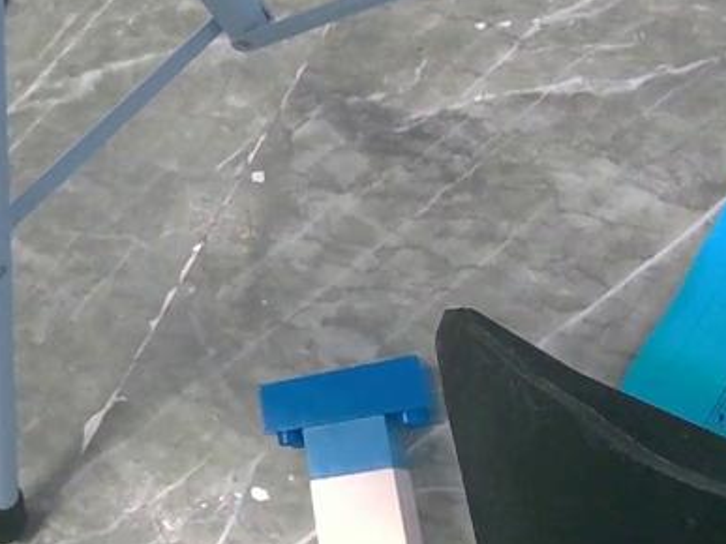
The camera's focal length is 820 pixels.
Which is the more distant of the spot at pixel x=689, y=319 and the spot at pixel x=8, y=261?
the spot at pixel x=689, y=319
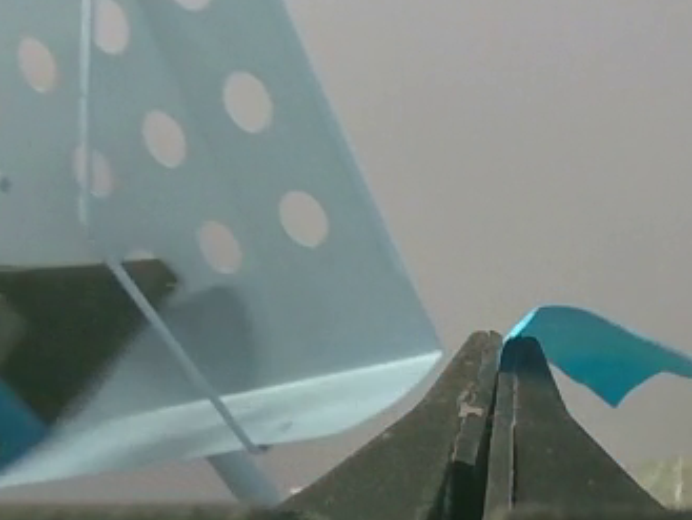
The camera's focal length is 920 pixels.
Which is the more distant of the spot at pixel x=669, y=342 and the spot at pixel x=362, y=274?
the spot at pixel x=669, y=342
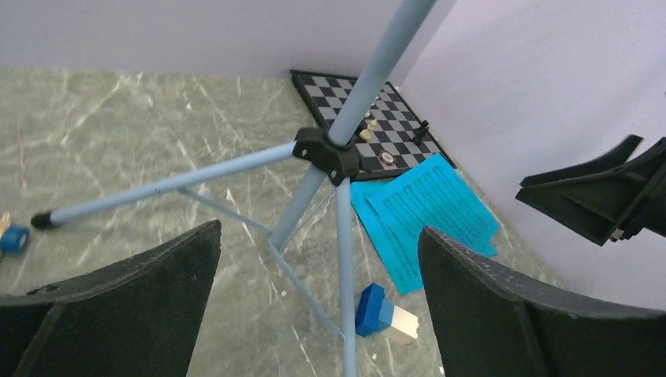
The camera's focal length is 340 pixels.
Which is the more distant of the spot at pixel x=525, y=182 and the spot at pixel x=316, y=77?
the spot at pixel x=316, y=77
